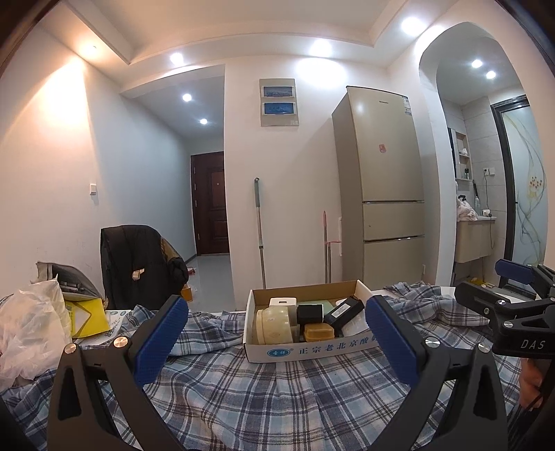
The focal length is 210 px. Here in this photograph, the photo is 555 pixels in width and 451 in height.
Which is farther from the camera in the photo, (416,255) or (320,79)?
(320,79)

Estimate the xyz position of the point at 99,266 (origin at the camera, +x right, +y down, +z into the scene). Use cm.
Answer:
(-163.4, 29.9, 142.6)

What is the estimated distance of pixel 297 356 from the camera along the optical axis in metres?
0.269

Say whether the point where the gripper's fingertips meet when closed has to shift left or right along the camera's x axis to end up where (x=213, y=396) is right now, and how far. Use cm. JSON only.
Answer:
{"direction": "left", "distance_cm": 7.9}

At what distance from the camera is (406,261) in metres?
1.304

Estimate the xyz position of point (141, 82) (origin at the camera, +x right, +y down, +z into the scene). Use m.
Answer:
(-1.447, -1.622, 1.479)

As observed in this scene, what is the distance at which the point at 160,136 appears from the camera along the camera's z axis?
2710 millimetres

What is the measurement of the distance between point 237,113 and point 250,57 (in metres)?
0.682

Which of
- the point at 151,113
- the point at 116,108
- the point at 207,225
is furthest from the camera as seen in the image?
the point at 207,225

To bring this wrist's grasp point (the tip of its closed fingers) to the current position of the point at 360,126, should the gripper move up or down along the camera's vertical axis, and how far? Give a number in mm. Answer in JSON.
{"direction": "up", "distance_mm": 732}

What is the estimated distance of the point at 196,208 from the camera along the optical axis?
4235mm

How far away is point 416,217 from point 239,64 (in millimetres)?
2027

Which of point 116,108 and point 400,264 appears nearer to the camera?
point 400,264

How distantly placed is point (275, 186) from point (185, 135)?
3.074m

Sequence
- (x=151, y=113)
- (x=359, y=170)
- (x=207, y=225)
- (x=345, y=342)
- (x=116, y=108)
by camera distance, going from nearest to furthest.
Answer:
(x=345, y=342) → (x=359, y=170) → (x=116, y=108) → (x=151, y=113) → (x=207, y=225)

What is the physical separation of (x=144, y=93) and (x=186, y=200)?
2.439 metres

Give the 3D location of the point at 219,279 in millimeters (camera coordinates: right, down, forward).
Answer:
(-799, 620, 2835)

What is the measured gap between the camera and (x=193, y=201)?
4215mm

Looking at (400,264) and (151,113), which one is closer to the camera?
(400,264)

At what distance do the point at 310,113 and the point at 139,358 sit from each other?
1942mm

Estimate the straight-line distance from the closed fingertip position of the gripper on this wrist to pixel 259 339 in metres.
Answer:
0.179

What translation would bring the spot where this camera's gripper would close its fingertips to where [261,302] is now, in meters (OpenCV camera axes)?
(-0.035, 0.112, 0.311)

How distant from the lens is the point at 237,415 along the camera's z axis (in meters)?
0.171

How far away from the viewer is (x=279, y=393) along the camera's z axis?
20.8 cm

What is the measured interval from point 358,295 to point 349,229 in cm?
118.4

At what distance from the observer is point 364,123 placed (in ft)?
3.863

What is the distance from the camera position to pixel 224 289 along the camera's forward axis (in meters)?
2.458
